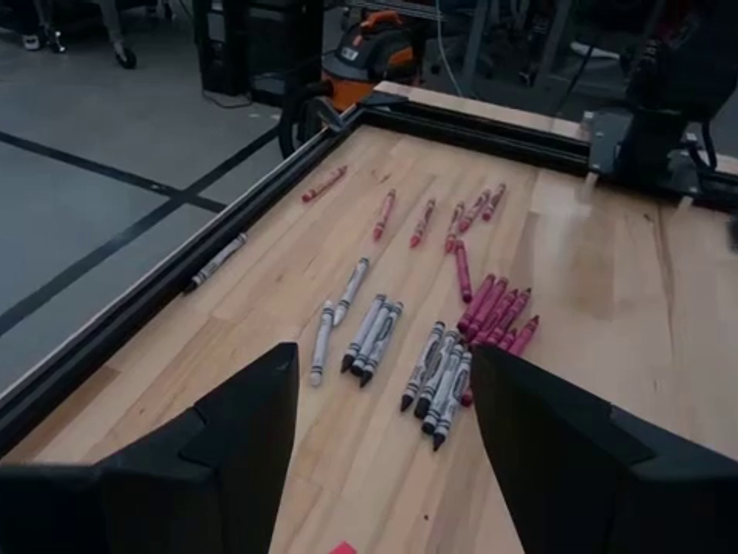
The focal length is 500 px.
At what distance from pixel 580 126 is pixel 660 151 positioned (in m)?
0.169

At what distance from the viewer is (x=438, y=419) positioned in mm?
332

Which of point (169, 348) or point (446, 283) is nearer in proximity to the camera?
point (169, 348)

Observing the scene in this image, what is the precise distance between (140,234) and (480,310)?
5.652 feet

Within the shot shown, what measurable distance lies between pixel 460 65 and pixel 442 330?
10.351 feet

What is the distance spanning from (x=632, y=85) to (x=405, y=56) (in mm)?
1748

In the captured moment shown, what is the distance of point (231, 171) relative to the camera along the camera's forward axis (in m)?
2.259

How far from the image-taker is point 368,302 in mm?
421

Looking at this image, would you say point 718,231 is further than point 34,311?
No

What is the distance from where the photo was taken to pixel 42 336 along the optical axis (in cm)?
142.0

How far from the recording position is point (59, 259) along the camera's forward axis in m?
1.688

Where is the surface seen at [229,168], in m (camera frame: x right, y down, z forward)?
(-0.646, -0.501, 2.283)

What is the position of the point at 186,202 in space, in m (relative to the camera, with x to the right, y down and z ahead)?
(-0.756, -0.309, 2.033)

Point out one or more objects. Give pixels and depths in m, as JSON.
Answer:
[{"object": "loose crayons", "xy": [446, 333], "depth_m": 0.389}]

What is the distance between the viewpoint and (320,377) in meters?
0.351

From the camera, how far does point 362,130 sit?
2.258 feet

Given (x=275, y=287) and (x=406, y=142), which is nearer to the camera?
(x=275, y=287)

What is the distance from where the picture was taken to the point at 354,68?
2062 mm
